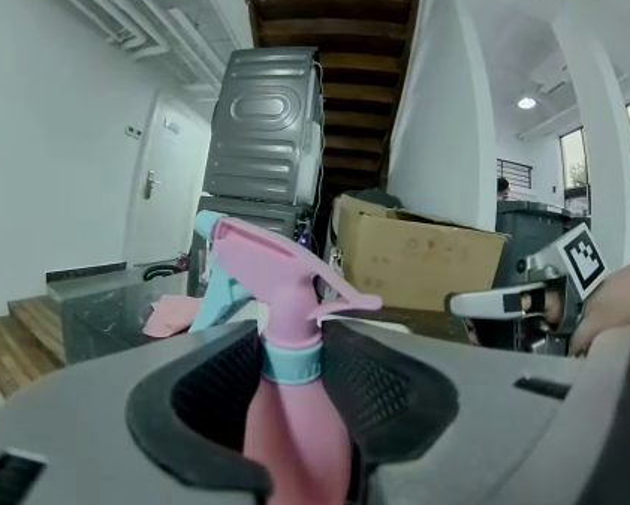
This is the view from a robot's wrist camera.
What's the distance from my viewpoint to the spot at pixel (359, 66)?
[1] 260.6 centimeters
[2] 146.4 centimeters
[2] 146.4 centimeters
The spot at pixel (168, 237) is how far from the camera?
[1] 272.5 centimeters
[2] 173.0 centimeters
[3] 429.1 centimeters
[1] 272.5 centimeters
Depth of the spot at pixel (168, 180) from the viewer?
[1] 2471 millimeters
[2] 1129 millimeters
[1] 2471 millimeters
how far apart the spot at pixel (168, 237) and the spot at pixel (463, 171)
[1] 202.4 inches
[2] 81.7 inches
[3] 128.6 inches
[3] 128.6 inches
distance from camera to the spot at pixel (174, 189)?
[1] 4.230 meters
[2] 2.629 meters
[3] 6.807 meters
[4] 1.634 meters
[2] 2.629 meters
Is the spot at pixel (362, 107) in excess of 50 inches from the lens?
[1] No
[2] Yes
[2] Yes
